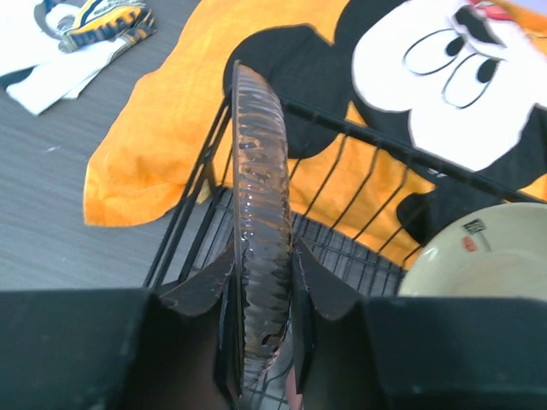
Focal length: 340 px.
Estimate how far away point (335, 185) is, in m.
0.360
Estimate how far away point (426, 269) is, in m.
0.250
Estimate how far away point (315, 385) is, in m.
0.064
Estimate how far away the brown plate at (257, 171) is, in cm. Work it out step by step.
Physical size ≈ 2.0 cm
Opposite edges: (234, 227), (290, 226)
Apparent size = √((290 − 234)² + (227 − 226)²) = 56 px
Depth = focal length × physical size / apparent size = 340 × 2.0 / 56 = 12.1 cm
